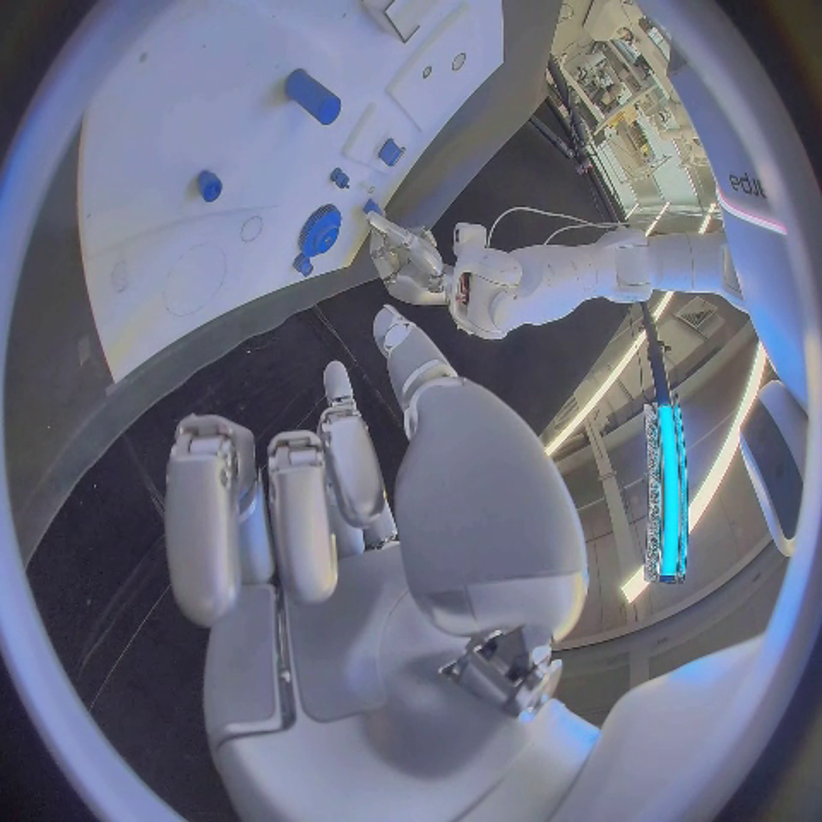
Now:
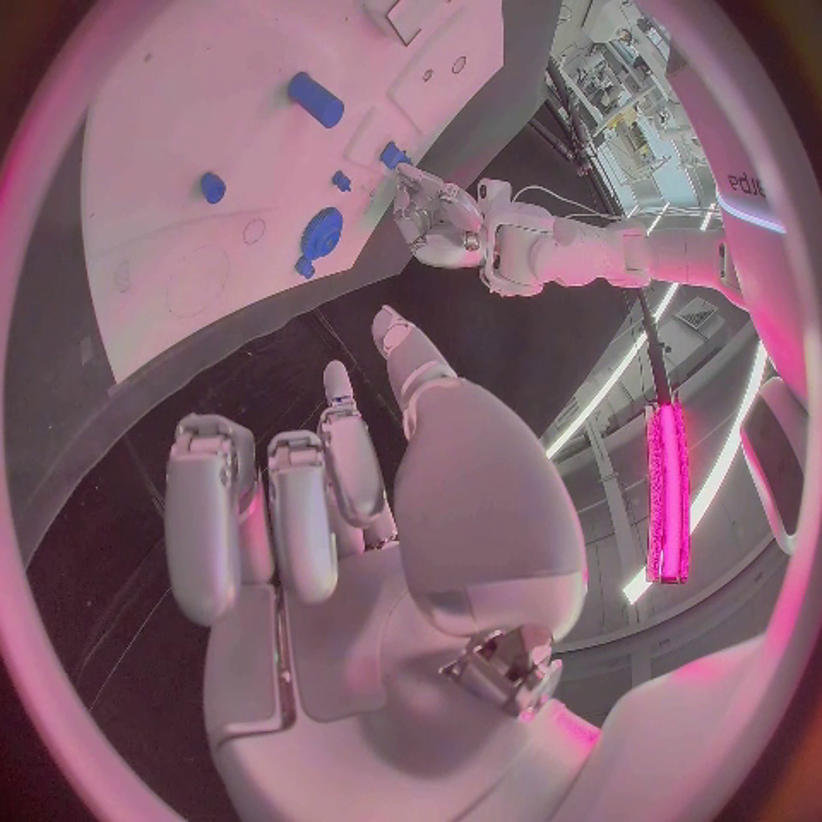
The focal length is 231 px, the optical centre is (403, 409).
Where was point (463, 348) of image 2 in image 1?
[462, 346]
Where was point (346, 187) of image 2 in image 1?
[345, 184]
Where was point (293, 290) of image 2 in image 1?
[291, 287]
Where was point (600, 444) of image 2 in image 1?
[598, 442]
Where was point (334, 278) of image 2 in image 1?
[333, 275]
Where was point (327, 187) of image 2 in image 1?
[325, 184]
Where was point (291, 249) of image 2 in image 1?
[290, 246]
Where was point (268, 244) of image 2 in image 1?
[265, 241]
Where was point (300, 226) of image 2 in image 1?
[298, 224]
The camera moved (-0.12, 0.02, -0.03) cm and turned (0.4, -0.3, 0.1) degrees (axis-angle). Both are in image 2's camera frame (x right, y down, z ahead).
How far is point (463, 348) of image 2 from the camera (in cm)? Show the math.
In image 1: (462, 346)
Lens distortion: too large to triangulate
Depth ≈ 104.6 cm
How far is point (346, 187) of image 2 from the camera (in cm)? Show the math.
In image 1: (345, 184)
Lens distortion: too large to triangulate
Depth ≈ 20.2 cm
